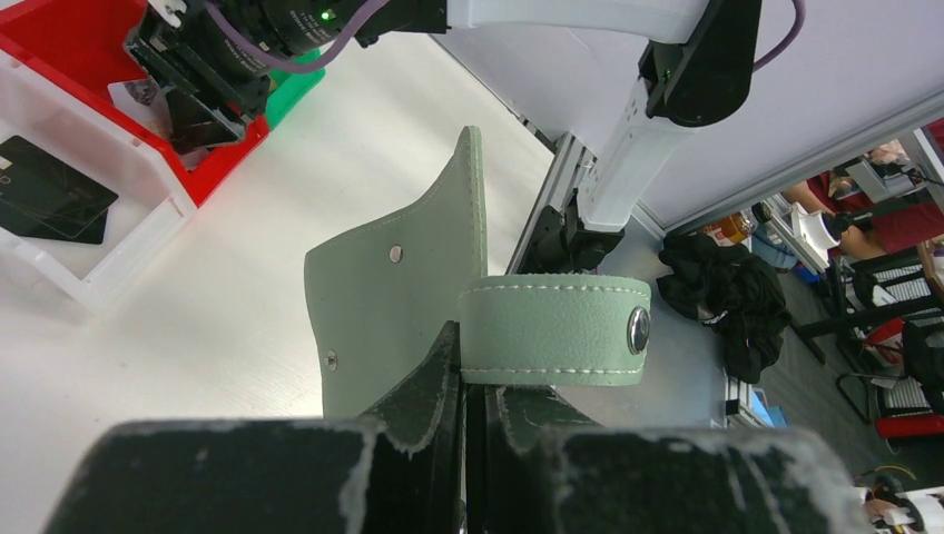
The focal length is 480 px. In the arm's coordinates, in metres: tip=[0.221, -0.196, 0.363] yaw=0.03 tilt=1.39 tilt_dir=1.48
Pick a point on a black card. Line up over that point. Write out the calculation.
Black card: at (47, 189)
Going straight down, the gripper lands at: (252, 448)
Gap right in the picture ≈ -0.198 m
Gap up in the picture ≈ 0.189 m
Picture right, in the arm's axes = (cos(yaw), sin(yaw)) = (cos(0.03), sin(0.03)) = (1.000, 0.030)
Picture up, in the arm's axes = (-sin(yaw), cos(yaw)) = (-0.030, 1.000)
Move = gap right · picture right + gap up · picture up = -0.198 · (1.000, 0.030) + 0.189 · (-0.030, 1.000) = (-0.204, 0.183) m
New position = tip + move = (0.221, -0.196) + (-0.204, 0.183) = (0.017, -0.013) m
Length of the move = √((-0.204)² + 0.183²) = 0.274 m
Already lined up (within 0.02 m)? 0.274 ≥ 0.02, so no
